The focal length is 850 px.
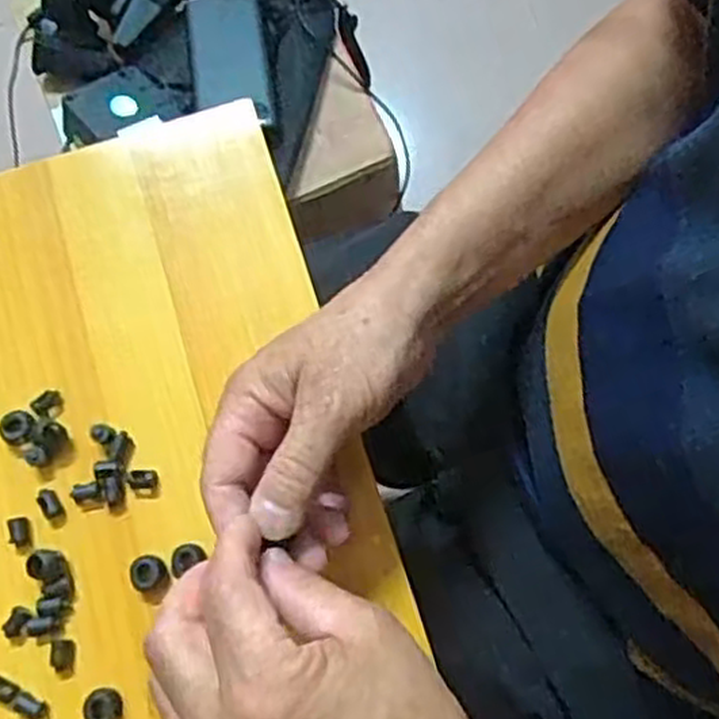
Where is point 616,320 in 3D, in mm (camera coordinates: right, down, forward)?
(113, -18, 366)

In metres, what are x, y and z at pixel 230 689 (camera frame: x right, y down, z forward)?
(-0.041, 0.107, 0.284)

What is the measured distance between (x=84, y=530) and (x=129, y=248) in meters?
0.150

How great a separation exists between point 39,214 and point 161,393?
12.3 cm

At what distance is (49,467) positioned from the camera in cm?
45.0

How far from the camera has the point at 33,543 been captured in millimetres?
443

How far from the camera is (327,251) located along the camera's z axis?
62.7cm

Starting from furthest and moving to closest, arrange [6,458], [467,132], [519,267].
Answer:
[467,132]
[6,458]
[519,267]

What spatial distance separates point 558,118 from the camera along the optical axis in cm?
40.0

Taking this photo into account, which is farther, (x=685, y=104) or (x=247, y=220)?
(x=247, y=220)

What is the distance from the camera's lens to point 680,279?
323 mm

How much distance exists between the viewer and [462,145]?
3.232 feet

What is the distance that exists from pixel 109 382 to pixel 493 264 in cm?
21.3

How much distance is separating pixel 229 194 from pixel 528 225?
0.586 ft

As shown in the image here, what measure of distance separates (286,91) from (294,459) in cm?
52.6

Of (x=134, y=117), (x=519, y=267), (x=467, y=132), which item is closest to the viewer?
(x=519, y=267)

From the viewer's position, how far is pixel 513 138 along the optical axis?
0.398 m

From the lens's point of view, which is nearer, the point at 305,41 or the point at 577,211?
the point at 577,211

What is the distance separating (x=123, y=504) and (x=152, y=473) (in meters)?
0.021

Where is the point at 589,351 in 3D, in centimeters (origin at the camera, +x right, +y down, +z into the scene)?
(10.6, -0.4, 38.3)

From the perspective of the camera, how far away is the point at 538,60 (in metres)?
0.952

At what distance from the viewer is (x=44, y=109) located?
0.843m

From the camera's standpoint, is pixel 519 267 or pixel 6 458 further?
pixel 6 458
